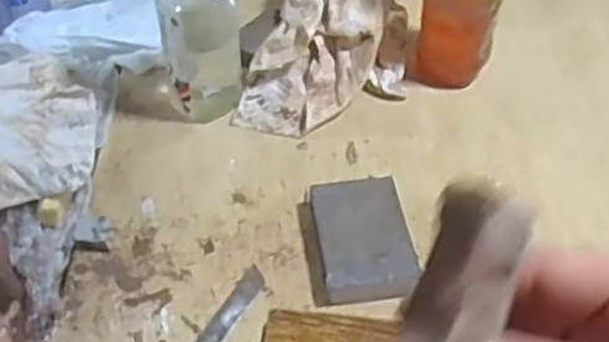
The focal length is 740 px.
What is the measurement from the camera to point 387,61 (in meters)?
0.725

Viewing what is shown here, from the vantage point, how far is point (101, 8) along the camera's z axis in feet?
2.416

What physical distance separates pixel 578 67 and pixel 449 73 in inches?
5.03

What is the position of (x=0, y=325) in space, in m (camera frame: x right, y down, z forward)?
(-0.234, 0.119, 0.556)

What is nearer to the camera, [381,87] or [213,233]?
[213,233]

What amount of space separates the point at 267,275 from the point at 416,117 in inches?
8.43

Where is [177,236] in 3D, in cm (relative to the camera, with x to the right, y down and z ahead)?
(-10.4, 5.3, 59.9)

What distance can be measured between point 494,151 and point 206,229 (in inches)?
10.22

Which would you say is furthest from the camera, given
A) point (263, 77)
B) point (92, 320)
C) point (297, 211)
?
point (263, 77)

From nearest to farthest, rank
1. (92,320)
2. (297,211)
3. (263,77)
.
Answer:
(92,320)
(297,211)
(263,77)

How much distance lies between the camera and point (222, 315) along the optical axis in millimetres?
554

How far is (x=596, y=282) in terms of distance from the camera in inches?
8.56

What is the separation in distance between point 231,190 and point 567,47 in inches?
14.09

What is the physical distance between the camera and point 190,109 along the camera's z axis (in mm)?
664

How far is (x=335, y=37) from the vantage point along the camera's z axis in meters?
0.692

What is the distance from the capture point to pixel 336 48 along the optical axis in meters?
0.694

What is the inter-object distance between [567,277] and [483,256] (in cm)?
3.6

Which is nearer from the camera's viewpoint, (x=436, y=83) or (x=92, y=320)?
(x=92, y=320)

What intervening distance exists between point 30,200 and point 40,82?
0.398 ft

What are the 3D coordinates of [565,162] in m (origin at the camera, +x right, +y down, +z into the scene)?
(0.225, -0.008, 0.660)

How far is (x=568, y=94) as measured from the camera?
0.702 meters

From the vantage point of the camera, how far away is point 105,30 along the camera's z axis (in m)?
0.722

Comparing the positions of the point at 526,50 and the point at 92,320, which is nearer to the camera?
the point at 92,320
